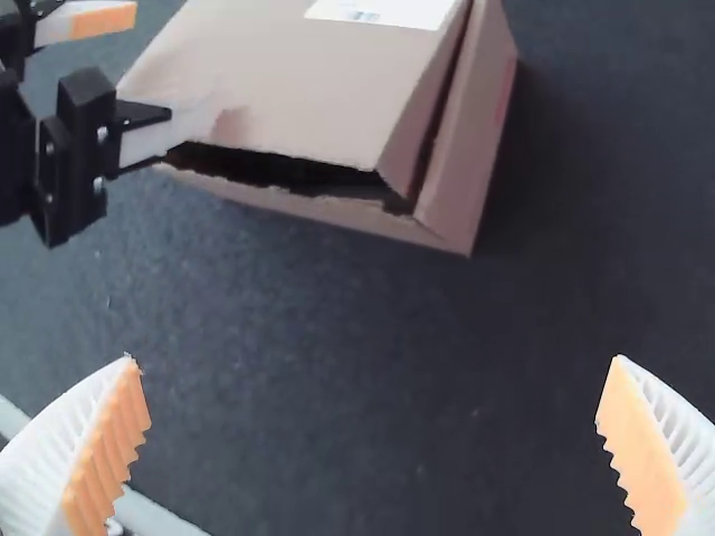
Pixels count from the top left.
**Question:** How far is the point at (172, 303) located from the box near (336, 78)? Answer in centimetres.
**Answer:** 21.6cm

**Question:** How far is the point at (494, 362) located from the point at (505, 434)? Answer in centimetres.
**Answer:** 4.0cm

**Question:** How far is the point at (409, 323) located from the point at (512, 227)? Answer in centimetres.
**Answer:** 7.8cm

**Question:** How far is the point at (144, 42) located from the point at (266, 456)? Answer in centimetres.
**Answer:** 35.4cm

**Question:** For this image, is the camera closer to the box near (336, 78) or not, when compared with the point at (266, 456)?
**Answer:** Yes

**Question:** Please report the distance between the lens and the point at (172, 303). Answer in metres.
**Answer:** 0.402m

